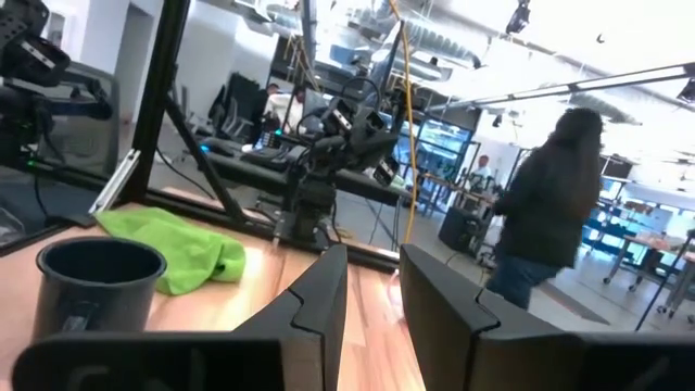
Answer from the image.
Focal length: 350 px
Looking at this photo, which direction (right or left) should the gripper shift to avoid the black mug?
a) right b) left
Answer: a
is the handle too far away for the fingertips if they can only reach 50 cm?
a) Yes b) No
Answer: b
